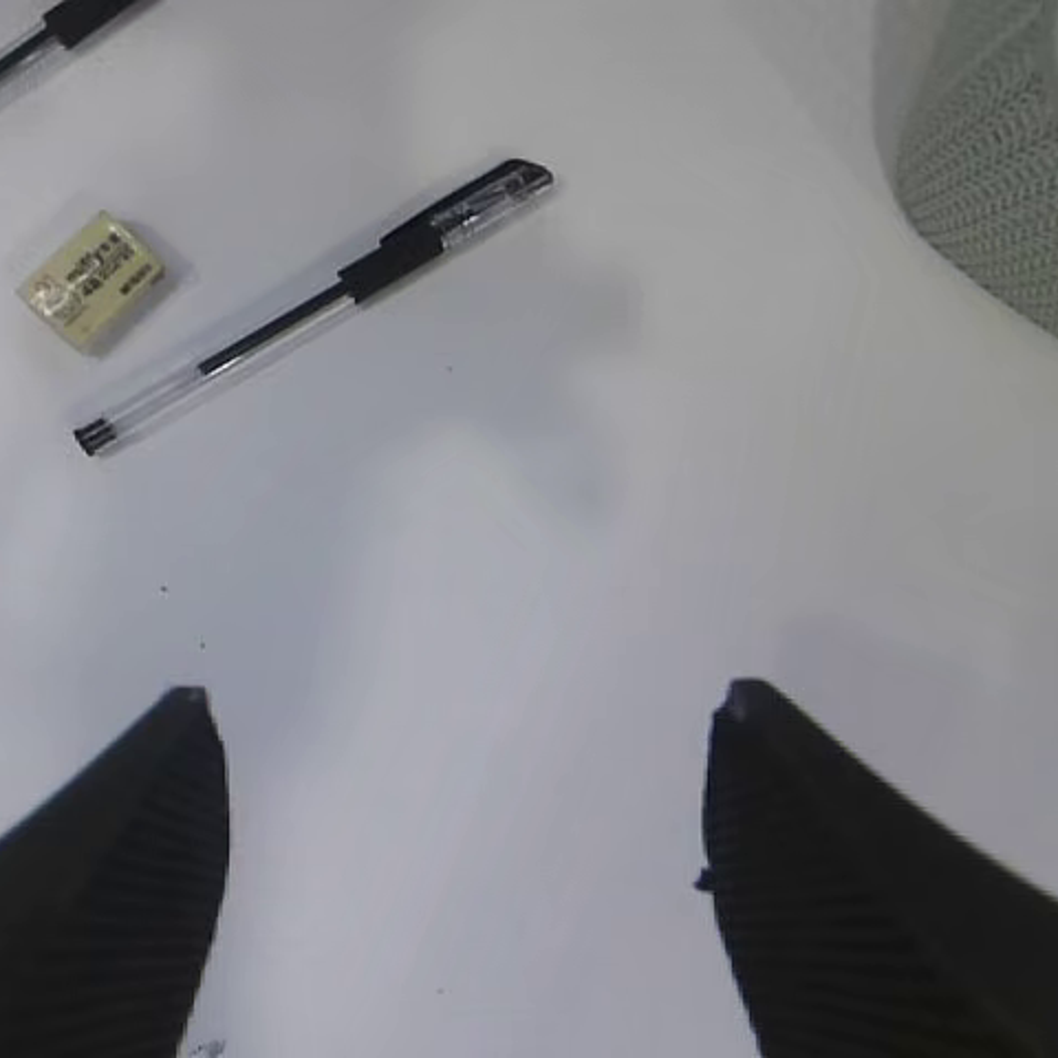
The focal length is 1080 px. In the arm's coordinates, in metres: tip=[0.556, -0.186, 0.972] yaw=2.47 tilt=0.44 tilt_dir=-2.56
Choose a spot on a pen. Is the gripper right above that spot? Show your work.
Pen: pixel (461, 219)
Spot straight below the gripper: (354, 569)
Gap right in the image: about 0.031 m
Gap up in the image: about 0.099 m
Image right, in the arm's axes = (cos(yaw), sin(yaw)) = (cos(2.47), sin(2.47)) = (-0.783, 0.622)
Image up, in the arm's axes = (-sin(yaw), cos(yaw)) = (-0.622, -0.783)
Move = gap right * image right + gap up * image up = 0.031 * (-0.783, 0.622) + 0.099 * (-0.622, -0.783) = (-0.086, -0.058) m
New position = tip + move = (0.556, -0.186) + (-0.086, -0.058) = (0.470, -0.244) m
Length of the move = sqrt((-0.086)^2 + (-0.058)^2) = 0.104 m
Lined up (within 0.02 m)? 0.104 >= 0.02, so no
